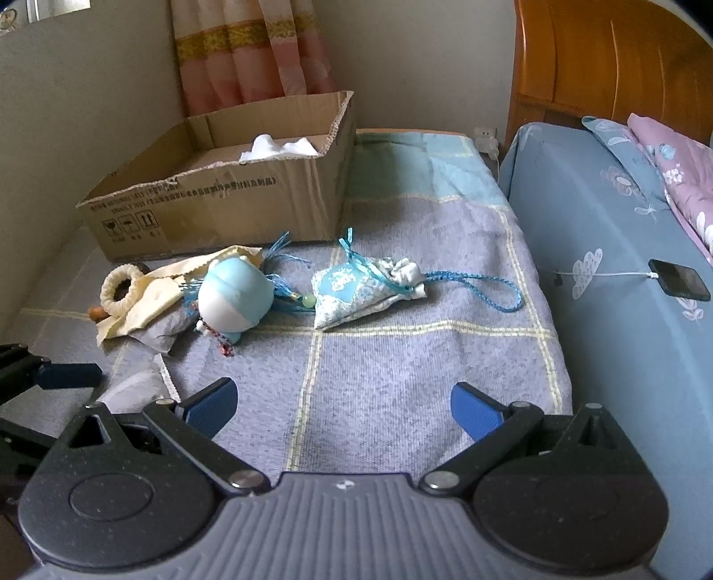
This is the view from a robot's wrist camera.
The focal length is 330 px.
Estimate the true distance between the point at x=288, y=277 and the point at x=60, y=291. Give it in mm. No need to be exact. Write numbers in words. Two hundred eighty-seven millimetres.
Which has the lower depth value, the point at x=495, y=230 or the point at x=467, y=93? The point at x=495, y=230.
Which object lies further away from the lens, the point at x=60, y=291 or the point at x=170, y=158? The point at x=170, y=158.
